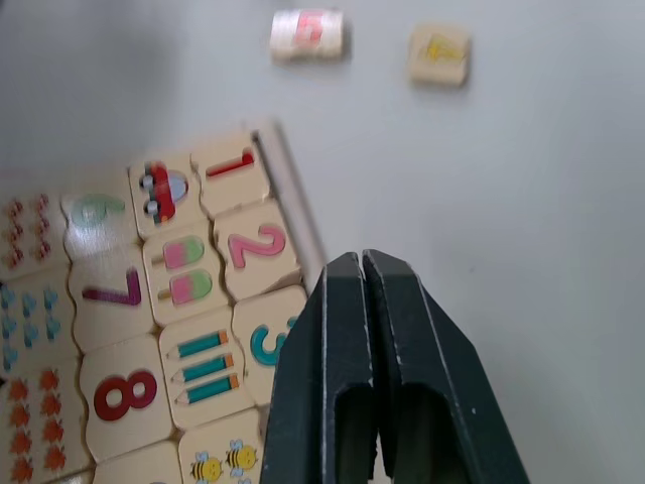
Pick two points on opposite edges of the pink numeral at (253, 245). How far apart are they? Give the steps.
True size ~ 2.2 cm
Opposite edges: (231, 253), (284, 235)
Apparent size = sqrt((284 - 231)**2 + (253 - 235)**2) = 56 px
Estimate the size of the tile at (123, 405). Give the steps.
True size ~ 3.6 cm
Opposite edges: (113, 345), (132, 450)
Apparent size = sqrt((132 - 113)**2 + (450 - 345)**2) = 107 px
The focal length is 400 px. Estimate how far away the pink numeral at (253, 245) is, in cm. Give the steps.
Depth = focal length * true size / apparent size = 400 * 2.2 / 56 = 15.7 cm
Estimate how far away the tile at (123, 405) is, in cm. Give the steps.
Depth = focal length * true size / apparent size = 400 * 3.6 / 107 = 13.5 cm
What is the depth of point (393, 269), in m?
0.083
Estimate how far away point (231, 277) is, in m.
0.149
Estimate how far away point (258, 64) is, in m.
0.192
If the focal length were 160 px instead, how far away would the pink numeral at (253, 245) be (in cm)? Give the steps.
Depth = focal length * true size / apparent size = 160 * 2.2 / 56 = 6.3 cm
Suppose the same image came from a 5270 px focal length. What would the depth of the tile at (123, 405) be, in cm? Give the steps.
Depth = focal length * true size / apparent size = 5270 * 3.6 / 107 = 177.3 cm
